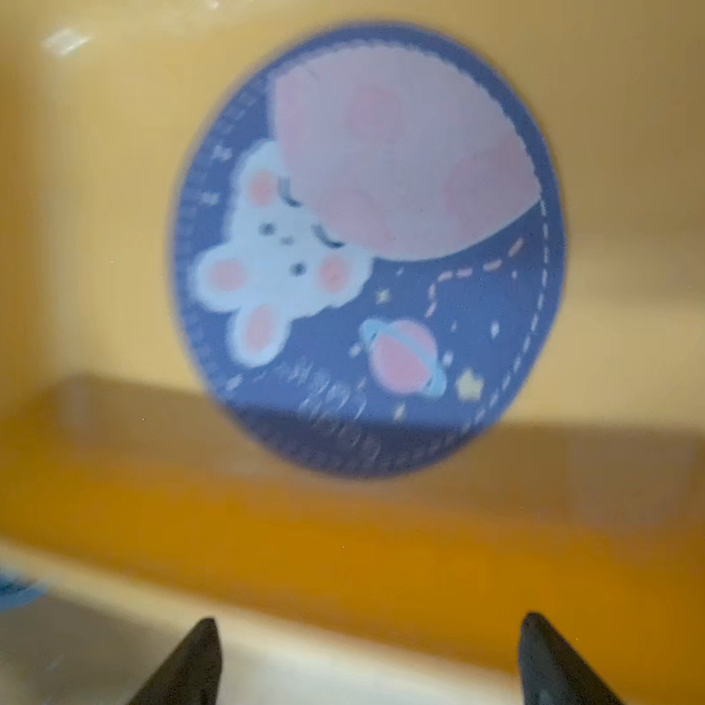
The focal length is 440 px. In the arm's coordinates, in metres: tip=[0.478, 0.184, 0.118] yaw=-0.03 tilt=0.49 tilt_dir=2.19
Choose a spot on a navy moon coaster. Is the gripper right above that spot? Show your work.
Navy moon coaster: at (365, 251)
Where the gripper would land: (429, 495)
Gap right in the image ≈ -0.029 m
Gap up in the image ≈ 0.099 m
Image right, in the arm's axes = (cos(yaw), sin(yaw)) = (cos(-0.03), sin(-0.03)) = (1.000, -0.030)
Image up, in the arm's axes = (-sin(yaw), cos(yaw)) = (0.030, 1.000)
Move = gap right × image right + gap up × image up = -0.029 × (1.000, -0.030) + 0.099 × (0.030, 1.000) = (-0.026, 0.100) m
Target = tip + move = (0.478, 0.184) + (-0.026, 0.100) = (0.452, 0.284) m
Distance to move = √((-0.026)² + 0.100²) = 0.103 m
Lined up (within 0.02 m)? 0.103 ≥ 0.02, so no
